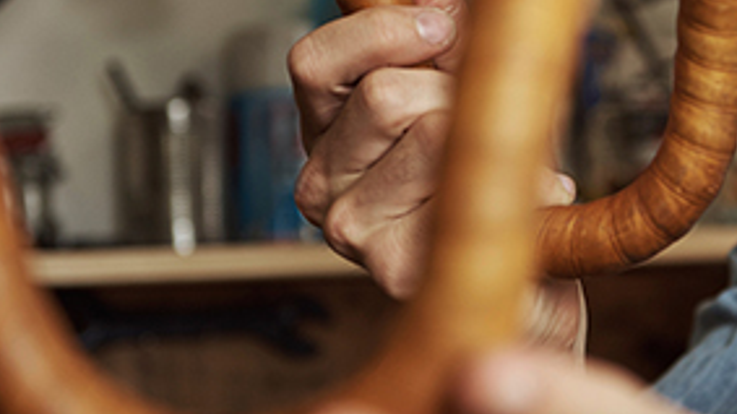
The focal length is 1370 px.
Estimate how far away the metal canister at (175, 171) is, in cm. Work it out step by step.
Edge pixels: (113, 70), (221, 241)
Real size ~ 20.7 cm
Apparent size = sqrt((221 - 113)**2 + (241 - 70)**2) = 202 px
Depth = focal length * real size / apparent size = 1370 * 20.7 / 202 = 140.4 cm
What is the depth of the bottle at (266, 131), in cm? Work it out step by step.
Edge pixels: (264, 23), (269, 240)
Real size ~ 22.6 cm
Apparent size = sqrt((269 - 264)**2 + (240 - 23)**2) = 217 px
Depth = focal length * real size / apparent size = 1370 * 22.6 / 217 = 142.7 cm
